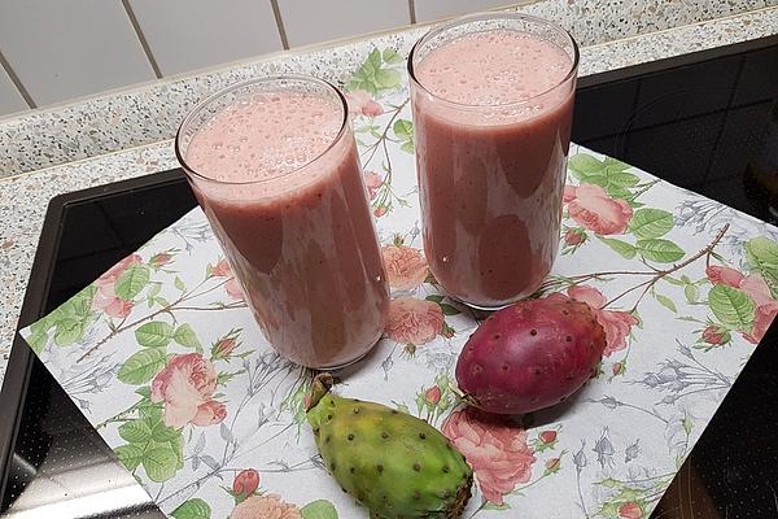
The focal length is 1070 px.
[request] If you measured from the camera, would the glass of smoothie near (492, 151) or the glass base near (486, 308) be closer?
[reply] The glass of smoothie.
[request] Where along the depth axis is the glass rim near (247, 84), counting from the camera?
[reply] ~45.4 centimetres.
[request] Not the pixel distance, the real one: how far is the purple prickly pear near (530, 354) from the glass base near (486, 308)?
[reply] ~7.2 centimetres.
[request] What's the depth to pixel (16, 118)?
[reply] ~63.4 centimetres.
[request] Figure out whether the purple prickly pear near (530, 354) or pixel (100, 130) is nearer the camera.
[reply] The purple prickly pear near (530, 354).
